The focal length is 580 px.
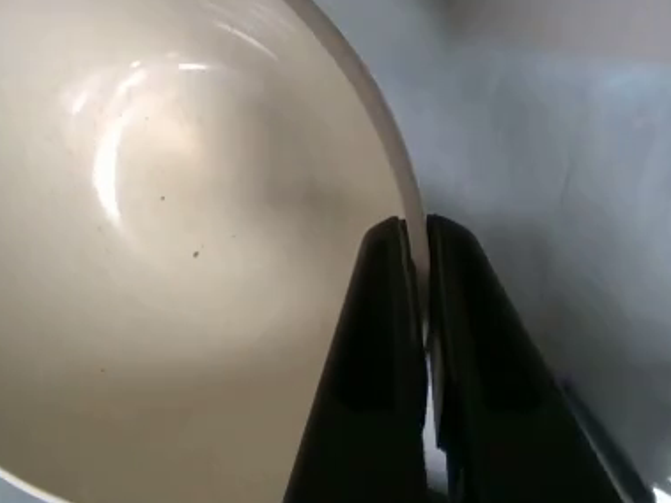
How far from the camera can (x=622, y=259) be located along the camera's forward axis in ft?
2.03

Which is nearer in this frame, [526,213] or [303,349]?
[303,349]

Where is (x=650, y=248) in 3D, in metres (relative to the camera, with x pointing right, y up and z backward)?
(0.341, 0.003, -0.606)

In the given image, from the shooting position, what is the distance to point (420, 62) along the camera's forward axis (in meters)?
0.68

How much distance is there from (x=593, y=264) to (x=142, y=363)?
56.3cm

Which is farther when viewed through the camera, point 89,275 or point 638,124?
point 638,124

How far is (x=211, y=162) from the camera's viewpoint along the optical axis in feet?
0.64

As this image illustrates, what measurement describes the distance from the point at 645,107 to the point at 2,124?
594mm

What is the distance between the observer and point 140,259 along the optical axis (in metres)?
0.20

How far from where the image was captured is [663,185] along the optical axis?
59.1 cm

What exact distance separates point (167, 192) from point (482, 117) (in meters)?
0.53

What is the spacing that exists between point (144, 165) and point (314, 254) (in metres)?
0.07

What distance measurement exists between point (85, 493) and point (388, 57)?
0.62 metres

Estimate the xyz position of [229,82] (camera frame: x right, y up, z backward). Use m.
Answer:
(-0.033, 0.053, -0.182)

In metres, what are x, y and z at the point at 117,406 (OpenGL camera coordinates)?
(-0.069, -0.049, -0.188)

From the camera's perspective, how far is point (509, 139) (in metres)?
0.65

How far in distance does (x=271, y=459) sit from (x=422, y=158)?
1.861 feet

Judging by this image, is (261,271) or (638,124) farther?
(638,124)

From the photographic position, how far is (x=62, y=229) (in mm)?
199

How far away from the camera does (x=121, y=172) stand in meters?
0.20

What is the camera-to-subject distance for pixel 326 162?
0.17 meters
